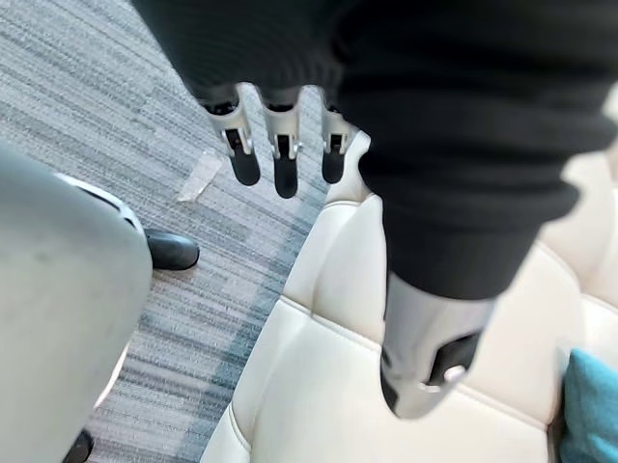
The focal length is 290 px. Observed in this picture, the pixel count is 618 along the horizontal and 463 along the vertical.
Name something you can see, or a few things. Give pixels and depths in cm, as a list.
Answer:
- striped carpet (115, 116): 54.2 cm

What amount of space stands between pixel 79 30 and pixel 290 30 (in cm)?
72.8

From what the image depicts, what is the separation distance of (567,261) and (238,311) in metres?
0.551

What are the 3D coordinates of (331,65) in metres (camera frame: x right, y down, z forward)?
(0.003, -0.037, 0.061)

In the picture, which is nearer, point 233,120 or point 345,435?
point 233,120

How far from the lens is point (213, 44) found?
2.52 inches

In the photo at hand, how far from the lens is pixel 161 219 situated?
561 mm

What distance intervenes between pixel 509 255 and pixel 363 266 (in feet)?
0.960

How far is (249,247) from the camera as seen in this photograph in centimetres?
62.4

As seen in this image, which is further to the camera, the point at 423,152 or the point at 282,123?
the point at 282,123

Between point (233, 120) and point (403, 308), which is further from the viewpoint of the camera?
point (233, 120)

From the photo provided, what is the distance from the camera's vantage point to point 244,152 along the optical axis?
0.506 feet

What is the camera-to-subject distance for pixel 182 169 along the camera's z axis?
22.87 inches

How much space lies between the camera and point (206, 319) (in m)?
0.582

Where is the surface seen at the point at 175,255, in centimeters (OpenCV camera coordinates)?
(-26.6, 3.0, 54.7)

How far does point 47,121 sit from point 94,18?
0.218 metres

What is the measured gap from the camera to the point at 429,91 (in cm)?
4.8

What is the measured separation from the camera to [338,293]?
35.8 cm
